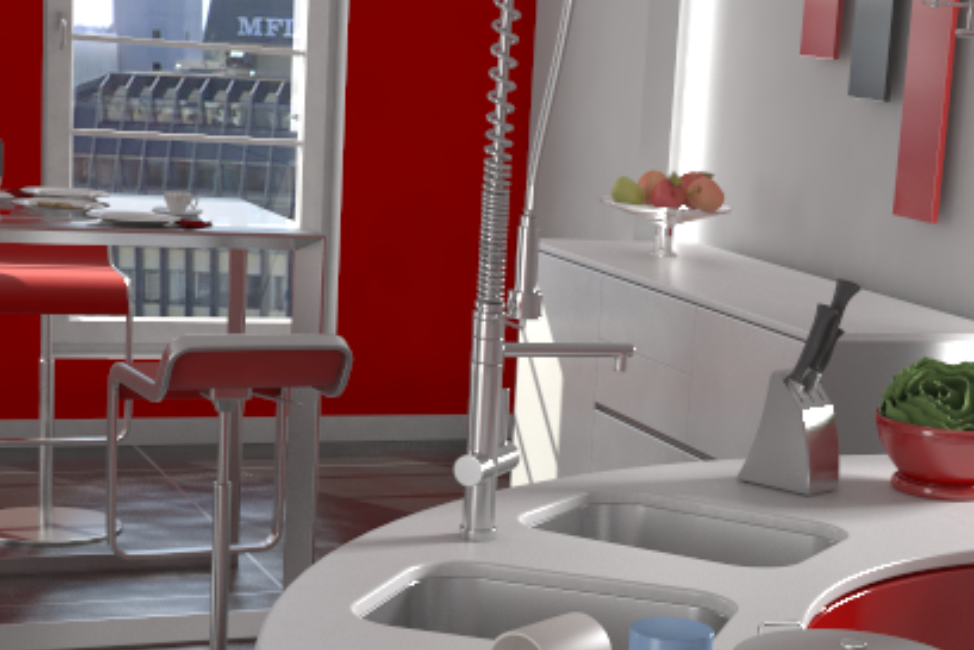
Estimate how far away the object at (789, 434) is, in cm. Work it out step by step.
Endpoints: (786, 373), (786, 491)
Real size ≈ 18.2 cm
Size in pixels = 491 - 373 = 118 px
Focal length ≈ 2110 px
Distance from the camera = focal length · real size / size in pixels = 2110 · 18.2 / 118 = 325.4 cm
